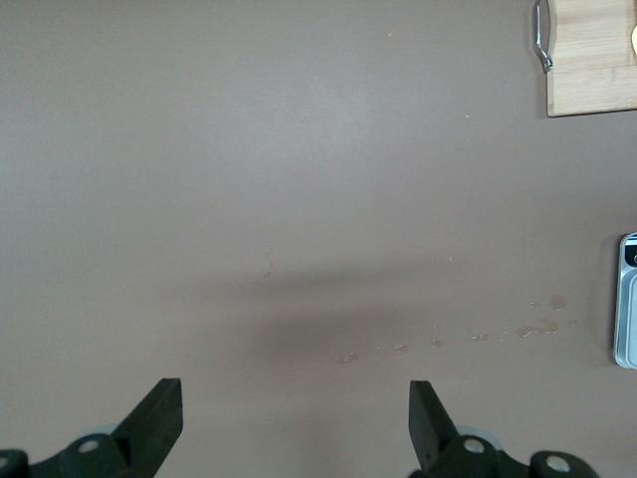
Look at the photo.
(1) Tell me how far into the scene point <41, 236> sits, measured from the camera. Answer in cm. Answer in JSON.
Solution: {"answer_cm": 56.1}
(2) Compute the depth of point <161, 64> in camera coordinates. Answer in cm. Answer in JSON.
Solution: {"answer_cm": 52.4}
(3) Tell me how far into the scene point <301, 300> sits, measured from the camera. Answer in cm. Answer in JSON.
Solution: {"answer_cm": 57.3}
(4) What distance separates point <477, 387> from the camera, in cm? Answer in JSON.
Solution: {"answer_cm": 59.1}
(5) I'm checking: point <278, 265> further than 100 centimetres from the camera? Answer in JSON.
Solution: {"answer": false}
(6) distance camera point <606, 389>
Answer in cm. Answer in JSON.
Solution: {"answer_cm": 59.0}
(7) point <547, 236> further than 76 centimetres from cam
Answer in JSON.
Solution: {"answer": false}
